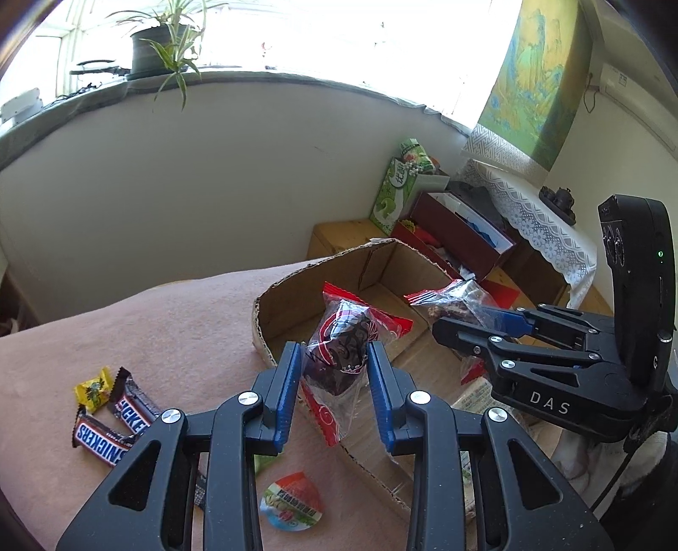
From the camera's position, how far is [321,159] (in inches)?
24.94

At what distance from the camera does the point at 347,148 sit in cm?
64.6

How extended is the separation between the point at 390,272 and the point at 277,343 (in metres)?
0.140

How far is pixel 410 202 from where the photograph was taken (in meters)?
0.760

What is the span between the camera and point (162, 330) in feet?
0.626

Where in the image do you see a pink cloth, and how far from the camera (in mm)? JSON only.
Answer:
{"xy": [148, 331], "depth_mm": 186}

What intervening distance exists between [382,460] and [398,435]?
128 millimetres

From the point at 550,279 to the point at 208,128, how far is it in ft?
4.898

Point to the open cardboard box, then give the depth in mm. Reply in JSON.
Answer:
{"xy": [297, 288], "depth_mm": 199}

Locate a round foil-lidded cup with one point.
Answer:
[291, 505]

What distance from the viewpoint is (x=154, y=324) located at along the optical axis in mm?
192

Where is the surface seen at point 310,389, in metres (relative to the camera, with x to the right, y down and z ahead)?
(-0.011, 0.048, 0.110)

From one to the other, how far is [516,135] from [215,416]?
147.5 centimetres

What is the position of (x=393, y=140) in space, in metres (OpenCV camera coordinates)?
(0.177, -0.426, 0.693)

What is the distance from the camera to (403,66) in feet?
2.754

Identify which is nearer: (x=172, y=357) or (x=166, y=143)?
(x=172, y=357)

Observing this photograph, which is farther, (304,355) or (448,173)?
(448,173)

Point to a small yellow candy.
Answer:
[94, 388]

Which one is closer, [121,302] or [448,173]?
[121,302]

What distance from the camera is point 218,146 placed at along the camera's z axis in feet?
1.533

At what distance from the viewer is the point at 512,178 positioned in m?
0.964
